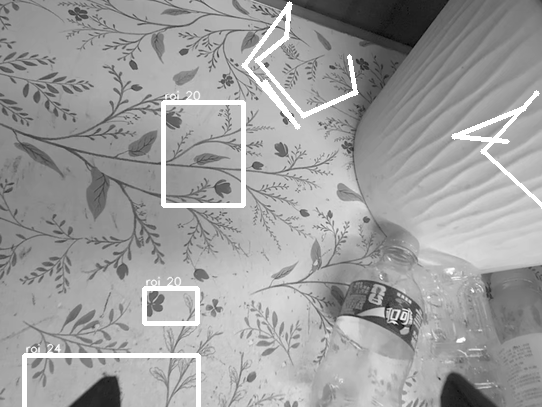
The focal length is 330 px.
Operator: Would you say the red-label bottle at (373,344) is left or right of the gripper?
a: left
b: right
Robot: b
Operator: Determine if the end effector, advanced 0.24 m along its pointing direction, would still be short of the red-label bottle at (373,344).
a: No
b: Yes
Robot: a
